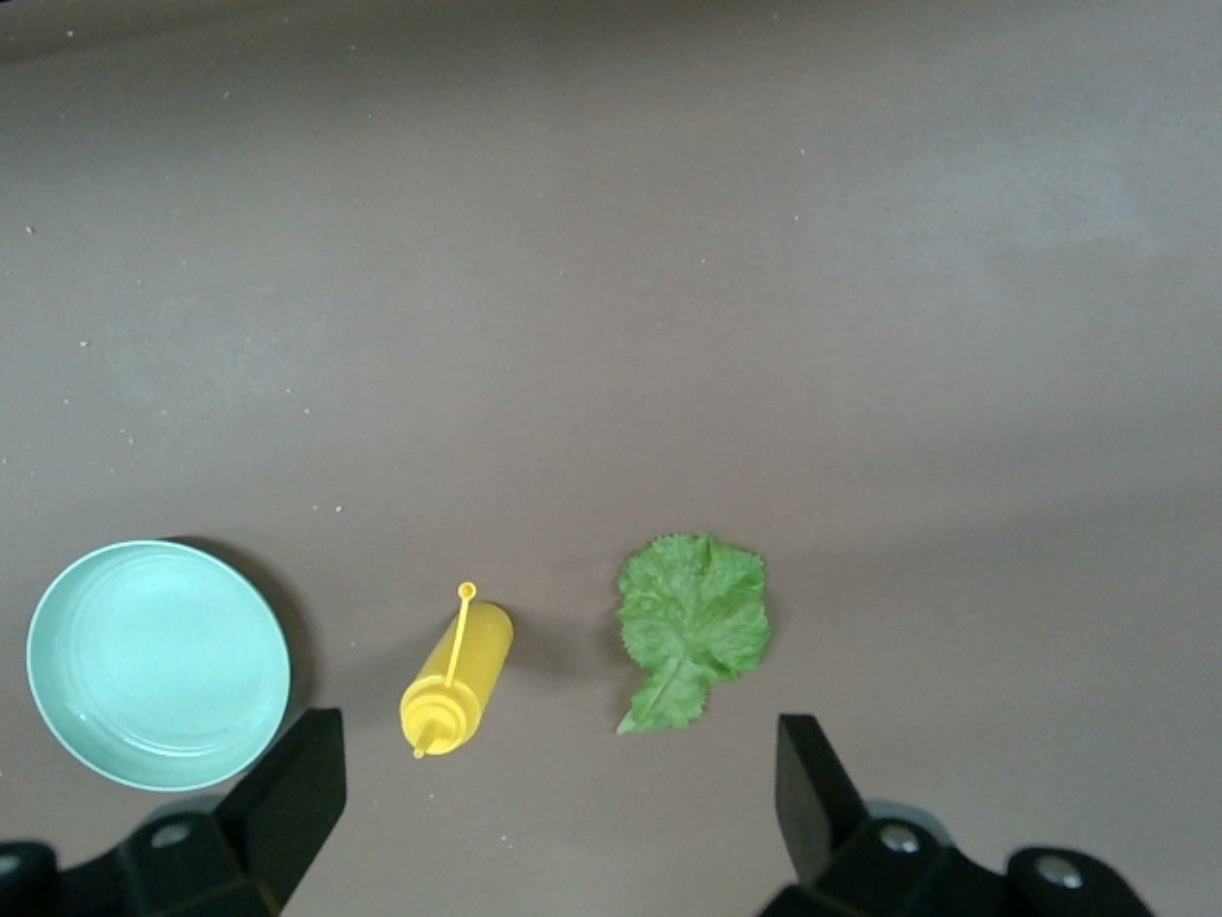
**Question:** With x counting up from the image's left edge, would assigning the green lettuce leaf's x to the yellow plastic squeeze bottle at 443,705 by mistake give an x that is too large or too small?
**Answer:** too large

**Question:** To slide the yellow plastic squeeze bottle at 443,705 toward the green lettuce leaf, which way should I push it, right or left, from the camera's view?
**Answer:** right

